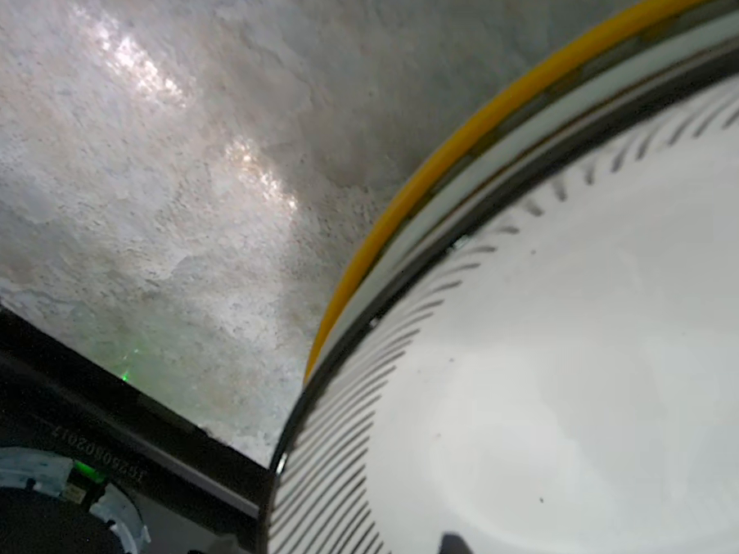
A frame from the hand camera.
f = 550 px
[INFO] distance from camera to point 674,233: 116 millimetres
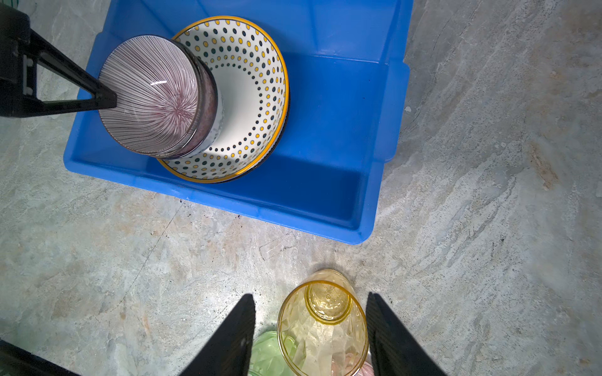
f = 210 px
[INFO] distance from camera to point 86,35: 399 millimetres
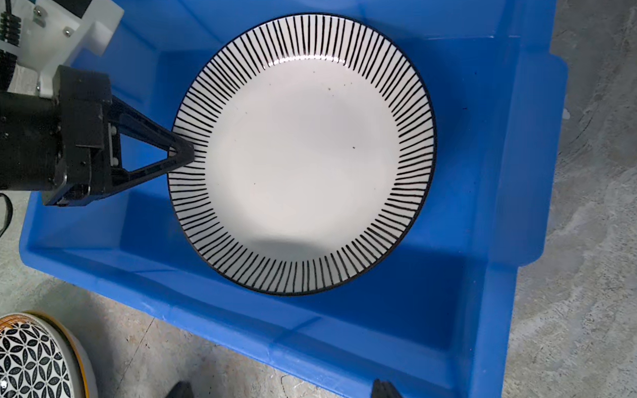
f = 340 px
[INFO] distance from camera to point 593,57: 251 millimetres
